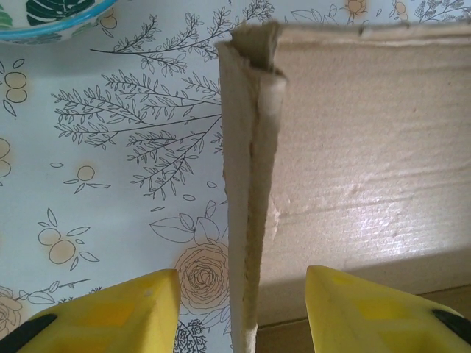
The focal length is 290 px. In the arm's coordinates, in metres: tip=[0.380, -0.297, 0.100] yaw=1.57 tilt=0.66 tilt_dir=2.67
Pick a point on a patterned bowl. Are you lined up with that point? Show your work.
Patterned bowl: at (51, 11)
Where the gripper would land if it went straight down: (196, 251)
Gap right in the image ≈ -0.078 m
Gap up in the image ≈ 0.126 m
Image right, in the arm's axes = (cos(yaw), sin(yaw)) = (cos(1.57), sin(1.57)) = (0.001, 1.000)
Image up, in the arm's axes = (-sin(yaw), cos(yaw)) = (-1.000, 0.001)
Move = gap right * image right + gap up * image up = -0.078 * (0.001, 1.000) + 0.126 * (-1.000, 0.001) = (-0.126, -0.078) m
Target = tip + move = (0.380, -0.297) + (-0.126, -0.078) = (0.254, -0.375) m
Distance to move = sqrt((-0.126)^2 + (-0.078)^2) = 0.148 m
Lined up (within 0.02 m)? 0.148 >= 0.02, so no
